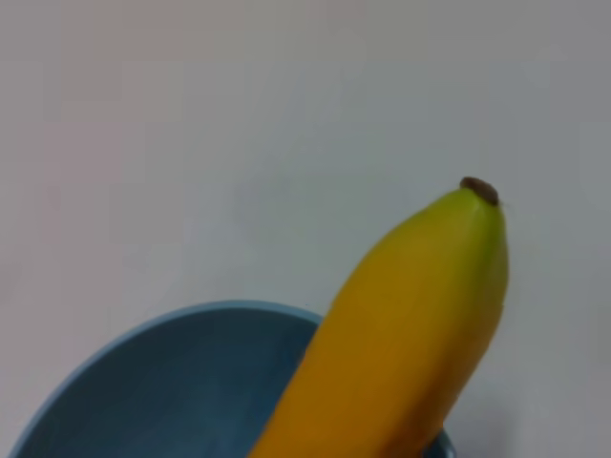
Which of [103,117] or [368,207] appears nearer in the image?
[368,207]

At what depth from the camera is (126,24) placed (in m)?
0.507

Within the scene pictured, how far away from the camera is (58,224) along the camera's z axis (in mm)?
374

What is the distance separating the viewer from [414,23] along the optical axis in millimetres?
404

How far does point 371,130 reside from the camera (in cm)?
35.4

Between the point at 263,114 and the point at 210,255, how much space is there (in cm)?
11.3

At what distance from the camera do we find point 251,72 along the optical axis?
41.9 cm

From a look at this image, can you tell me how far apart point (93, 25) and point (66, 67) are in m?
0.057

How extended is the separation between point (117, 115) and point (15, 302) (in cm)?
15.8

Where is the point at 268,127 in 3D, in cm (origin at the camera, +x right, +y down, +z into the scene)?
(-2.8, -6.8, 37.9)

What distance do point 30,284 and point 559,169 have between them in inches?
12.03

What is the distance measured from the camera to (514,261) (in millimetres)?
276

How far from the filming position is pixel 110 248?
0.349 meters

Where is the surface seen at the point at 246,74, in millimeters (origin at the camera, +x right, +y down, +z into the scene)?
(-47, -113, 419)

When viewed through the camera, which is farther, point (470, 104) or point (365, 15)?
point (365, 15)

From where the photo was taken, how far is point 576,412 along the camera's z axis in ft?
0.752
